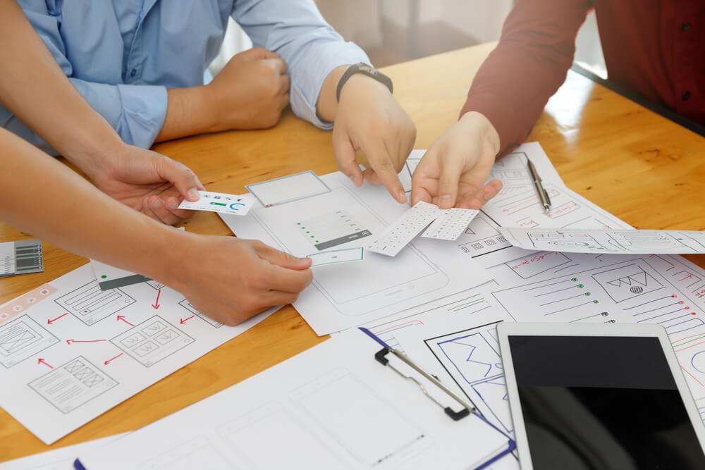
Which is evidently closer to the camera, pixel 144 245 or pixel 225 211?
pixel 144 245

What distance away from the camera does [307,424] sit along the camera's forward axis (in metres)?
0.52

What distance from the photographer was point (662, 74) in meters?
1.13

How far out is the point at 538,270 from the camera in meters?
0.73

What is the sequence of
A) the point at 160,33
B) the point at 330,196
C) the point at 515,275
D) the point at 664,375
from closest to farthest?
the point at 664,375, the point at 515,275, the point at 330,196, the point at 160,33

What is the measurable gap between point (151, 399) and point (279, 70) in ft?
2.43

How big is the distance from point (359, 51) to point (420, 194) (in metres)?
0.42

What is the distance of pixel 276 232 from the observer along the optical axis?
31.6 inches

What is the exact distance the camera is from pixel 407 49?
310cm

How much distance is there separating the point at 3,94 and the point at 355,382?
718mm

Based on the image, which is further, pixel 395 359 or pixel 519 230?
pixel 519 230

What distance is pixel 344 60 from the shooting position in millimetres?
1083

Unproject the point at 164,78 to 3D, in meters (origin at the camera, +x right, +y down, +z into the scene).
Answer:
(-0.37, -0.31, 1.13)

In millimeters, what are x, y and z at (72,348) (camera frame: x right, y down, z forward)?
(-301, 122, 612)

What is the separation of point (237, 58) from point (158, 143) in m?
0.24

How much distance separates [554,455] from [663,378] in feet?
0.50

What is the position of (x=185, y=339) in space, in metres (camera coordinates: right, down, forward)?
(-0.18, 0.12, 0.63)

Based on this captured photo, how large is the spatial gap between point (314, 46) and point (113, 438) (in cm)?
84

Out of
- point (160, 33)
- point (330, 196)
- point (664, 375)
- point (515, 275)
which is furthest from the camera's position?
point (160, 33)

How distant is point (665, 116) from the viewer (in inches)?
42.9

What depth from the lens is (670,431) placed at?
19.8 inches

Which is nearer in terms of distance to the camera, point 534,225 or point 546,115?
point 534,225

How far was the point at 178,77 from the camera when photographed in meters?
1.14
